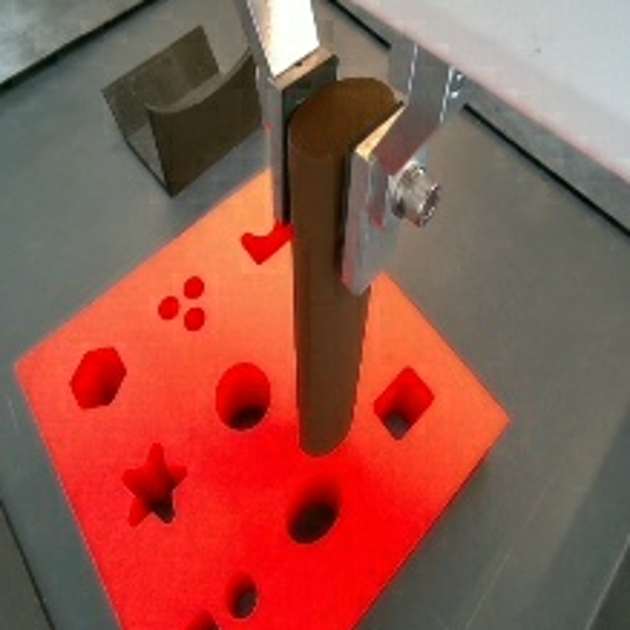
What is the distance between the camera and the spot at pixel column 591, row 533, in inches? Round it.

12 in

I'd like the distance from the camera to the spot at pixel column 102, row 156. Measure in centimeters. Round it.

44 cm

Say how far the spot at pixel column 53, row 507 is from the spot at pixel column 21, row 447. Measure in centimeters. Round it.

5 cm

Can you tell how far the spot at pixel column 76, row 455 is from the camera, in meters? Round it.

0.26 m

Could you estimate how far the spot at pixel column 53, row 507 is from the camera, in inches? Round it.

12 in

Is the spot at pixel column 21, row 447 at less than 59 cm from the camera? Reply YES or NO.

YES

